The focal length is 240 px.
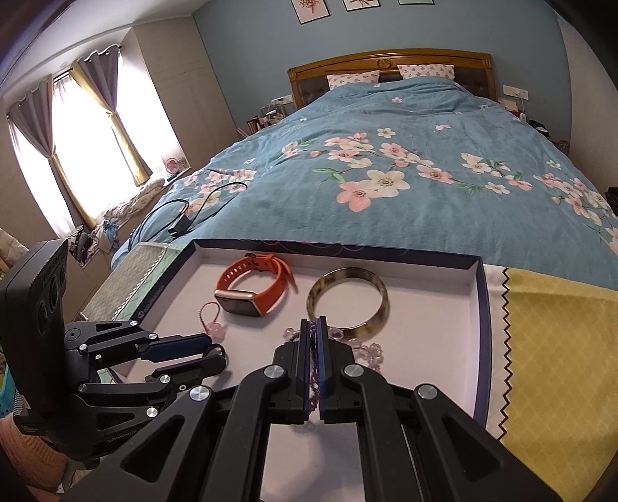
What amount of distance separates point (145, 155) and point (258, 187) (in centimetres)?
231.8

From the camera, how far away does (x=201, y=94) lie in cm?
188.2

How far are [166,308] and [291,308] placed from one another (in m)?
0.156

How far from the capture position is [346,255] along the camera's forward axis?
189 mm

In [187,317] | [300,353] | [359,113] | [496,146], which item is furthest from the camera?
[359,113]

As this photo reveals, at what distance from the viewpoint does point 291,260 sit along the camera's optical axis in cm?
21.6

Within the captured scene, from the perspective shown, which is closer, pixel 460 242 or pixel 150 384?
pixel 150 384

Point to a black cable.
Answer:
[181,225]

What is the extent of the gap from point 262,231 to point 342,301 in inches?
11.22

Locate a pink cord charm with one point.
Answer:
(214,324)

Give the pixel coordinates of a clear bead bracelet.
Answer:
(371, 353)

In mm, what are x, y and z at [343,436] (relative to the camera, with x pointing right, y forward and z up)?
(20, 114, -100)

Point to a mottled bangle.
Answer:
(348, 305)

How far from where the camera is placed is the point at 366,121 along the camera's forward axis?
72.2cm

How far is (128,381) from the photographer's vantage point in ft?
0.566

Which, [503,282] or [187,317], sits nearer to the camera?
[503,282]

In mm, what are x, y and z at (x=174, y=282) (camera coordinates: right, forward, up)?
(-159, 244, -17)

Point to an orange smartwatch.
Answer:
[251,286]

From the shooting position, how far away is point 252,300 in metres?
0.179

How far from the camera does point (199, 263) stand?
0.274 m

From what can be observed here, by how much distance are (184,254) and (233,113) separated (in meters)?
2.863

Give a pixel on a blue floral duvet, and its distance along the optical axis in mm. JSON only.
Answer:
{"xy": [406, 174], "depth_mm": 427}

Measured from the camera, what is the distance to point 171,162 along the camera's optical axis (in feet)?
6.689
